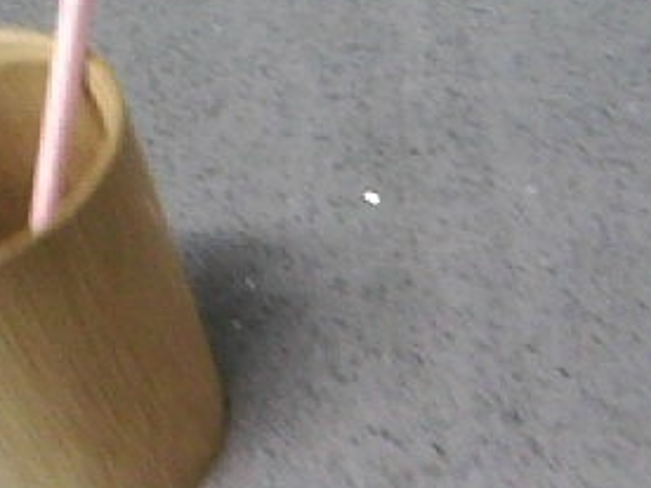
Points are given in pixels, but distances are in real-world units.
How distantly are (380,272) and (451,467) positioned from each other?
0.082 meters

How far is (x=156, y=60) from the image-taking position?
49.2 cm

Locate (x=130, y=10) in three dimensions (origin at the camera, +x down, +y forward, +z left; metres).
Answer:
(-0.101, 0.514, 0.083)

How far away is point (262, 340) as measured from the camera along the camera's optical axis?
39.2 centimetres

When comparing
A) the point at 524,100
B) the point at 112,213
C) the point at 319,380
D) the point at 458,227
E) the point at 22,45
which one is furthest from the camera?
the point at 524,100

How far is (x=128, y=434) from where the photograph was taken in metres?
0.312

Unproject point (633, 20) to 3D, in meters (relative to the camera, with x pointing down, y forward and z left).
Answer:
(-0.093, 0.480, -0.128)

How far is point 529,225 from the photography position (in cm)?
41.4

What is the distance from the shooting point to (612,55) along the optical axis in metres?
0.467

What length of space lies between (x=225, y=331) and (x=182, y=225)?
0.053m

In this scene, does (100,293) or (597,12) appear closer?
(100,293)

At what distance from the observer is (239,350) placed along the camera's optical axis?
0.390 metres

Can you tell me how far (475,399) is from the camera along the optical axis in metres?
0.368

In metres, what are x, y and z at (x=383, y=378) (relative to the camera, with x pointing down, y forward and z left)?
(0.044, 0.377, -0.019)

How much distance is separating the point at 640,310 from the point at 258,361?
5.08 inches

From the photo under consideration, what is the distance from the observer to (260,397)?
37.7 cm

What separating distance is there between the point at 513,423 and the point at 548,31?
19.0 centimetres

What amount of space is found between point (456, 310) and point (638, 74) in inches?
5.43

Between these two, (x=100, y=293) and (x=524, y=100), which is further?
(x=524, y=100)

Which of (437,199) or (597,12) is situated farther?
(597,12)

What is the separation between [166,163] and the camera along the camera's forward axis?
451 millimetres

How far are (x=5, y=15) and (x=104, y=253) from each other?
284mm

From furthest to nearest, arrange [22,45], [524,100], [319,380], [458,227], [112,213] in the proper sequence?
1. [524,100]
2. [458,227]
3. [319,380]
4. [22,45]
5. [112,213]
